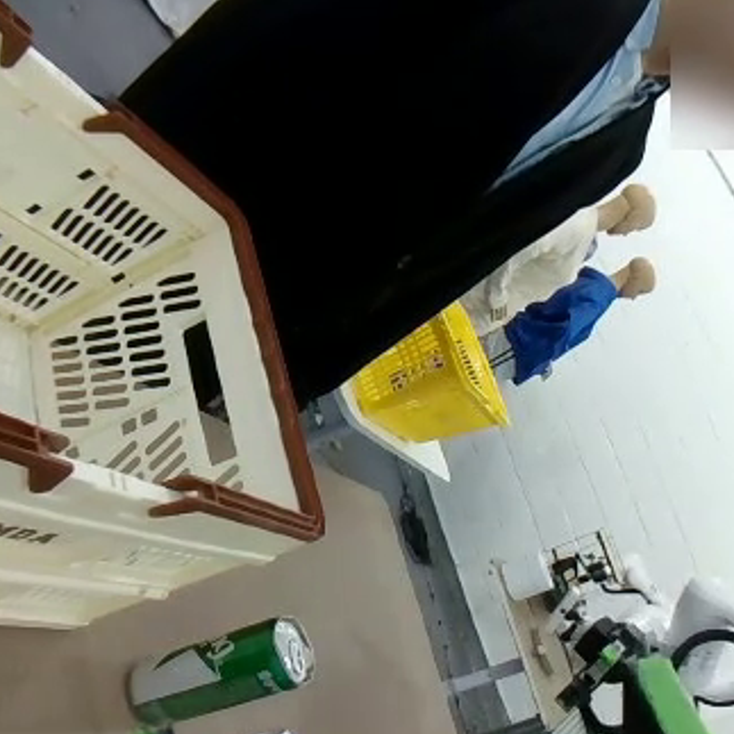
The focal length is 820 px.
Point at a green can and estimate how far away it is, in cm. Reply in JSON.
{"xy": [257, 662], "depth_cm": 54.2}
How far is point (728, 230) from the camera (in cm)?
429.8
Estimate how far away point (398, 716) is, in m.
1.037
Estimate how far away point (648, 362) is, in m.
4.444
